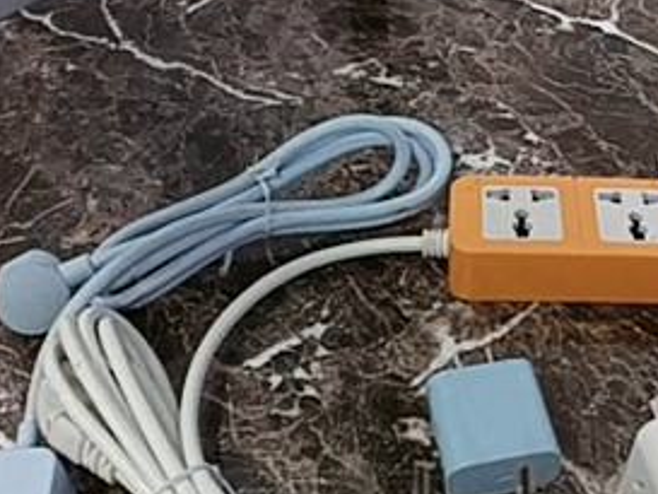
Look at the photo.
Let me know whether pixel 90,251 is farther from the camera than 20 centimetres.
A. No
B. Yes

B

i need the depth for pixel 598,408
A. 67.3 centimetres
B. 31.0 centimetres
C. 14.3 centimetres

B

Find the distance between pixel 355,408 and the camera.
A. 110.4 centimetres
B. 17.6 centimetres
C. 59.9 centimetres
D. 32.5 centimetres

D

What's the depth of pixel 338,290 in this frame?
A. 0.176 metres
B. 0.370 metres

B

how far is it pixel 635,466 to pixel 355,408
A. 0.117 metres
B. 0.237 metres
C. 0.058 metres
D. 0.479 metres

A

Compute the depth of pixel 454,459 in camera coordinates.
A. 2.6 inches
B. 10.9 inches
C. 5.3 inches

B

